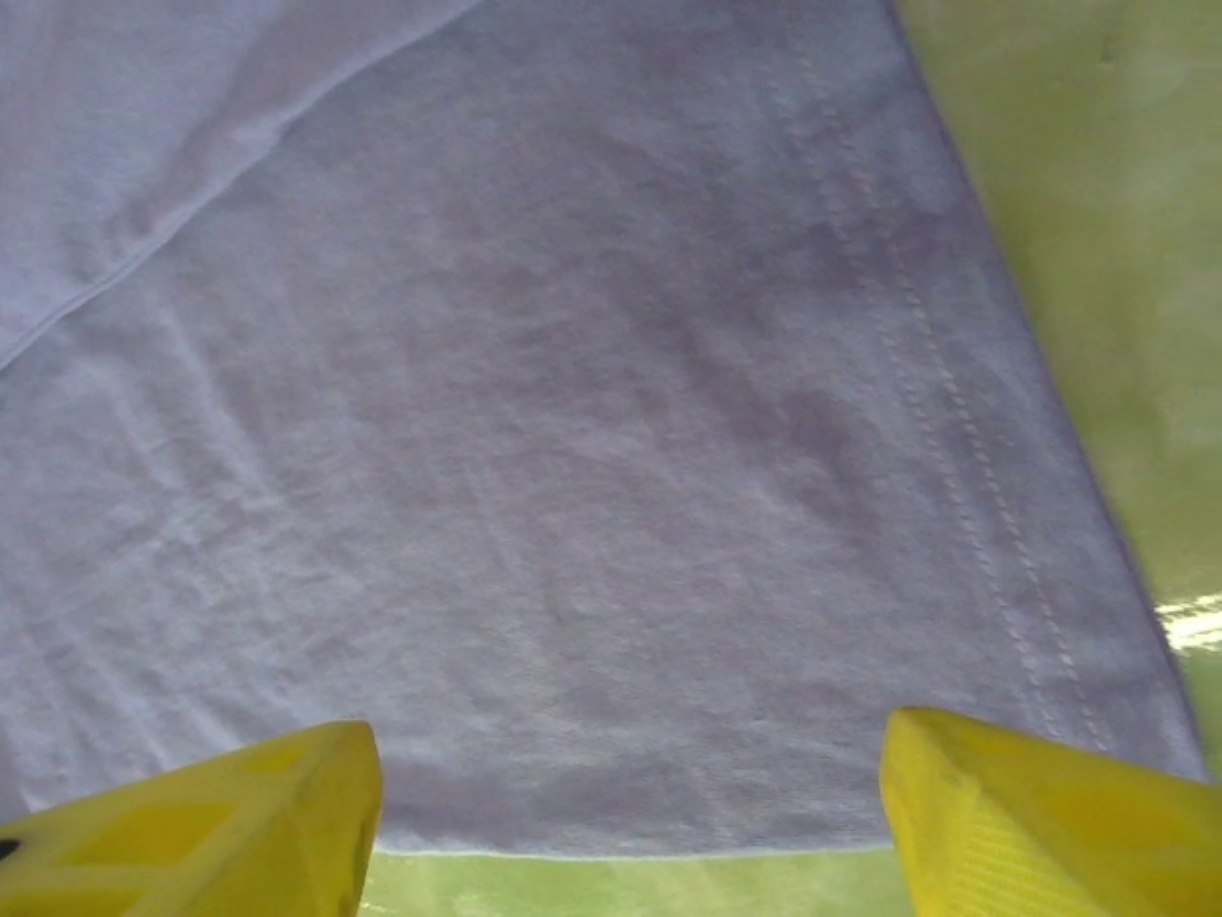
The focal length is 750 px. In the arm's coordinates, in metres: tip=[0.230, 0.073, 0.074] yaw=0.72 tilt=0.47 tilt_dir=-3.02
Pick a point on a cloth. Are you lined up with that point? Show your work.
Cloth: at (583, 425)
Spot straight below the gripper: (749, 586)
Gap right in the image ≈ -0.035 m
Gap up in the image ≈ 0.032 m
Image right, in the arm's axes = (cos(yaw), sin(yaw)) = (cos(0.72), sin(0.72)) = (0.752, 0.659)
Image up, in the arm's axes = (-sin(yaw), cos(yaw)) = (-0.659, 0.752)
Move = gap right · image right + gap up · image up = -0.035 · (0.752, 0.659) + 0.032 · (-0.659, 0.752) = (-0.047, 0.001) m
Goal = tip + move = (0.230, 0.073) + (-0.047, 0.001) = (0.183, 0.074) m
Distance to move = √((-0.047)² + 0.001²) = 0.047 m
Lined up (within 0.02 m)? 0.047 ≥ 0.02, so no
